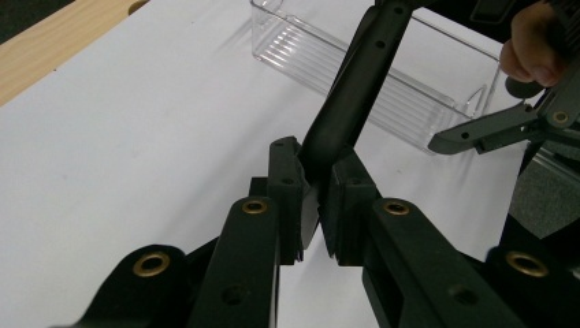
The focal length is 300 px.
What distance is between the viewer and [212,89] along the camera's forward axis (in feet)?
1.113

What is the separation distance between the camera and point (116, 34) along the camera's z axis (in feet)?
1.166

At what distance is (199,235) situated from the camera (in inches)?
10.62

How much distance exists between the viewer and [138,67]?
1.114 feet

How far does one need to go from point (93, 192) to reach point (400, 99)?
0.347m

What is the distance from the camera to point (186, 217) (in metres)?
0.275

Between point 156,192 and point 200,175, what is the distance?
0.141ft

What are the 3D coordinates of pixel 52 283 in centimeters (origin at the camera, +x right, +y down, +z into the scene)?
(-19.3, 9.7, 24.0)

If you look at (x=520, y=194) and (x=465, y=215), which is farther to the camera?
(x=520, y=194)

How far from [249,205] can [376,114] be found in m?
0.305

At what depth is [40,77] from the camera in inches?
13.41

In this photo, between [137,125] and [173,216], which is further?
[137,125]

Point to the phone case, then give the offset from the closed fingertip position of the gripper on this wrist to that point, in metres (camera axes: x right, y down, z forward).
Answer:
(356, 88), offset (0.008, -0.022, -0.032)

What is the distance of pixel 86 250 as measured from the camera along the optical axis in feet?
0.830

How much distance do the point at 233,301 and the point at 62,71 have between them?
15.23 inches

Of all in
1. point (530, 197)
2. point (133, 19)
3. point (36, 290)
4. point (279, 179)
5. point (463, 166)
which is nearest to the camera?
point (279, 179)

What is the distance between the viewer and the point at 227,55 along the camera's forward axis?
0.363 meters

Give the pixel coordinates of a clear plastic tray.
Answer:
[382,88]

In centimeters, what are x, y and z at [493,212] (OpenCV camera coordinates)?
(21.7, 5.2, 31.5)
